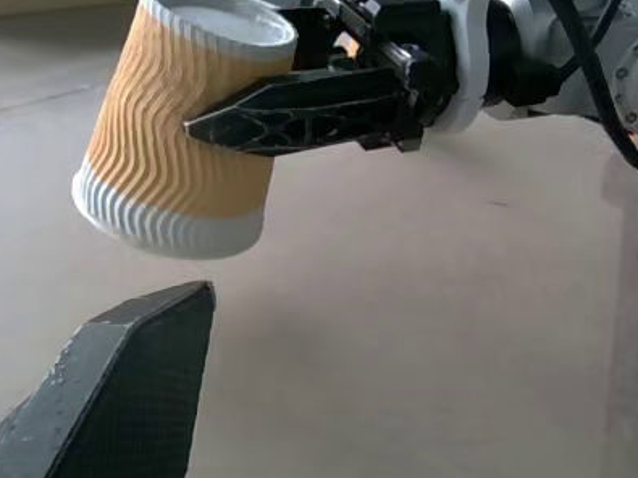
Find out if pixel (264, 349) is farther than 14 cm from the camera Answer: yes
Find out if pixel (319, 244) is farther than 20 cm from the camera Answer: yes
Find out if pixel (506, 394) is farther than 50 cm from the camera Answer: no
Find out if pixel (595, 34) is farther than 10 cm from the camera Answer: yes
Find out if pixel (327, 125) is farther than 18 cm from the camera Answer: yes
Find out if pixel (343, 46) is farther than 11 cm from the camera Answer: yes
